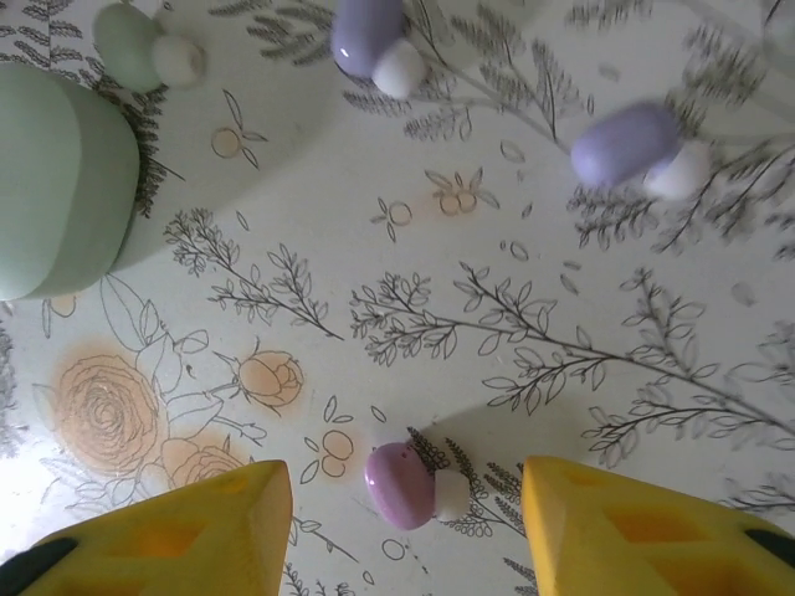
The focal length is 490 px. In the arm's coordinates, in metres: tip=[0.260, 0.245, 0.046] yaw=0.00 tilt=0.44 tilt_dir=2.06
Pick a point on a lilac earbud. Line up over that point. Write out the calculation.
Lilac earbud: pixel (370, 49)
Spot straight below the gripper: (433, 428)
Error right in the image ~ -0.011 m
Error up in the image ~ 0.091 m
Image right, in the arm's axes = (cos(yaw), sin(yaw)) = (cos(0.00), sin(0.00)) = (1.000, 0.000)
Image up, in the arm's axes = (-sin(yaw), cos(yaw)) = (0.000, 1.000)
Move = error right * image right + error up * image up = -0.011 * (1.000, 0.000) + 0.091 * (0.000, 1.000) = (-0.011, 0.091) m
New position = tip + move = (0.260, 0.245) + (-0.011, 0.091) = (0.249, 0.336) m
Distance to move = sqrt((-0.011)**2 + 0.091**2) = 0.092 m
Lined up before the move (within 0.02 m)? 0.092 >= 0.02, so no
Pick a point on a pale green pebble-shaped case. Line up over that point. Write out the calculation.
Pale green pebble-shaped case: pixel (67, 143)
Spot straight below the gripper: (433, 428)
Error right in the image ~ -0.084 m
Error up in the image ~ 0.073 m
Image right, in the arm's axes = (cos(yaw), sin(yaw)) = (cos(0.00), sin(0.00)) = (1.000, 0.000)
Image up, in the arm's axes = (-sin(yaw), cos(yaw)) = (0.000, 1.000)
Move = error right * image right + error up * image up = -0.084 * (1.000, 0.000) + 0.073 * (0.000, 1.000) = (-0.084, 0.073) m
New position = tip + move = (0.260, 0.245) + (-0.084, 0.073) = (0.176, 0.318) m
Distance to move = sqrt((-0.084)**2 + 0.073**2) = 0.111 m
Lined up before the move (within 0.02 m)? 0.111 >= 0.02, so no
